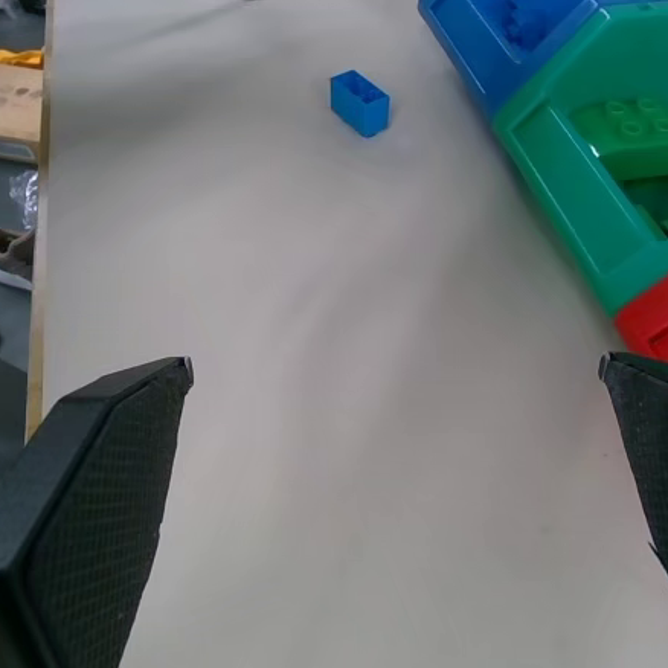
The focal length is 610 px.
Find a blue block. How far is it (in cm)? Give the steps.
Position in the image: (357, 102)
Edge pixels: (331, 79), (388, 127)
Size in the image = sqrt((388 - 331)^2 + (127 - 79)^2) = 75 px
Physical size ≈ 3.9 cm
Distance from the camera = focal length * physical size / size in the image = 610 * 3.9 / 75 = 31.7 cm
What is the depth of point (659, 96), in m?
0.27
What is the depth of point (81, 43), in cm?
38.6
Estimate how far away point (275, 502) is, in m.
0.21
